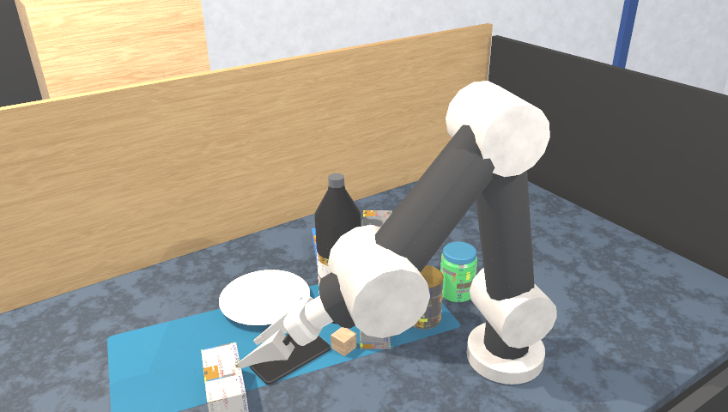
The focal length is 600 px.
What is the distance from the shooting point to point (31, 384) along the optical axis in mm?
1074

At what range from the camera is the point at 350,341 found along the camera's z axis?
1124mm

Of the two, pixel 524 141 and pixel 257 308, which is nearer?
pixel 524 141

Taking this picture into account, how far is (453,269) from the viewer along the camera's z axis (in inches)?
48.07

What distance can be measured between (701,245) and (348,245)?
3.168 feet

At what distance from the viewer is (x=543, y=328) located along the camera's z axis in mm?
1025

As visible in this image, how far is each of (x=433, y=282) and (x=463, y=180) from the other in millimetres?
379

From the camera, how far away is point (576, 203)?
5.360ft

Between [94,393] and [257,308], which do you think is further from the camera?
[257,308]

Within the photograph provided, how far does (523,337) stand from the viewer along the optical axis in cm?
101.9

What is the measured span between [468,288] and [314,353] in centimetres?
35.1

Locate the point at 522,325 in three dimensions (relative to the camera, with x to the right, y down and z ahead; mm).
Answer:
(267, 202, 1004)

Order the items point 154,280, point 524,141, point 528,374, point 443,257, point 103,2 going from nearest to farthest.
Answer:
1. point 524,141
2. point 528,374
3. point 443,257
4. point 154,280
5. point 103,2

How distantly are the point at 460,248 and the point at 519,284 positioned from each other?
0.27m

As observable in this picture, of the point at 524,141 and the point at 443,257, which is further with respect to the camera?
the point at 443,257

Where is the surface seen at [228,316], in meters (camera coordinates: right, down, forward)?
(-0.274, 0.224, 1.208)

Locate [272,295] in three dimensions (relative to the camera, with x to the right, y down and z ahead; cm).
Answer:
(-19.8, 19.4, 128.7)

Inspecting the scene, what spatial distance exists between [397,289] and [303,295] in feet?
1.80

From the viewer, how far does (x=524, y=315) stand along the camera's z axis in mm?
995

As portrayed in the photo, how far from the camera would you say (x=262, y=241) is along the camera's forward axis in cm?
148.8

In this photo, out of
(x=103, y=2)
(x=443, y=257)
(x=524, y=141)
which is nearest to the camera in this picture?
(x=524, y=141)

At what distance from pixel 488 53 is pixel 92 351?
1319 millimetres

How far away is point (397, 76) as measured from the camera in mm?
1622
